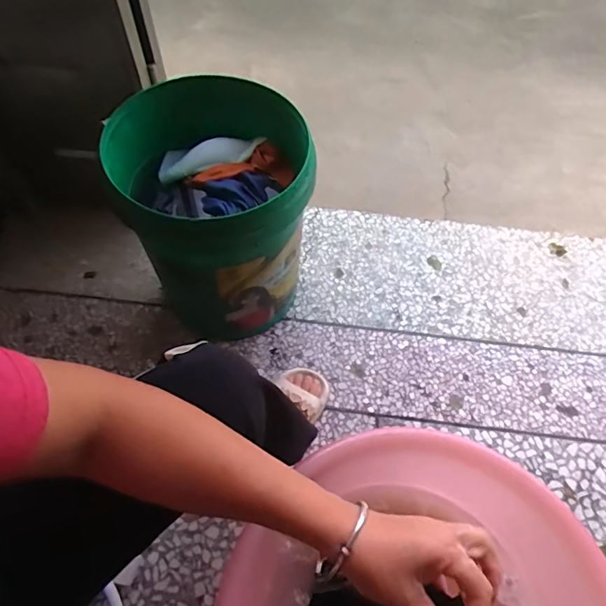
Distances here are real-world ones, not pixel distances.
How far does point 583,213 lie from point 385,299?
1.980ft

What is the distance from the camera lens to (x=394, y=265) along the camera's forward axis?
1.049 metres

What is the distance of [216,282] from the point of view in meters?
0.747

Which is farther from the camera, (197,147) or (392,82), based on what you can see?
(392,82)

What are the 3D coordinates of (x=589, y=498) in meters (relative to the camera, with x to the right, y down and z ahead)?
(0.491, 0.335, 0.799)

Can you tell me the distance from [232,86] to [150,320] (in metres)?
0.498

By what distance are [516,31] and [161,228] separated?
1843mm

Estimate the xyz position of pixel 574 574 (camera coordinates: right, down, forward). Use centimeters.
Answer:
(40.4, 40.4, 69.3)

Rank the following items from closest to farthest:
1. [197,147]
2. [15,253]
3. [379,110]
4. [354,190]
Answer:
[197,147]
[15,253]
[354,190]
[379,110]

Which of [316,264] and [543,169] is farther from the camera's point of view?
[543,169]

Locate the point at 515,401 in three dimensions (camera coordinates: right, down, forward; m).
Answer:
(0.401, 0.186, 0.881)

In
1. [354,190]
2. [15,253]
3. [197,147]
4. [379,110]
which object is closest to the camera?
[197,147]

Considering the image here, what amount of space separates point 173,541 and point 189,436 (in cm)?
52.0

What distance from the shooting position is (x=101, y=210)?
3.724 ft

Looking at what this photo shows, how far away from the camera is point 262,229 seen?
2.174ft

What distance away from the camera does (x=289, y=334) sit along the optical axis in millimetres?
952

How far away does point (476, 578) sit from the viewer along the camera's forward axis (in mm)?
340

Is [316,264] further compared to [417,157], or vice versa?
[417,157]

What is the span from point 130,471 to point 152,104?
0.657 metres

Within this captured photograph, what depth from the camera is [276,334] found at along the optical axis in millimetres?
952

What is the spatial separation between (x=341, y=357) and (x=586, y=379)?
0.480 metres

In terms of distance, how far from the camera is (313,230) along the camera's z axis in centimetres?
111.3

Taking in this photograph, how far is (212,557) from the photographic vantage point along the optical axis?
74.1 cm
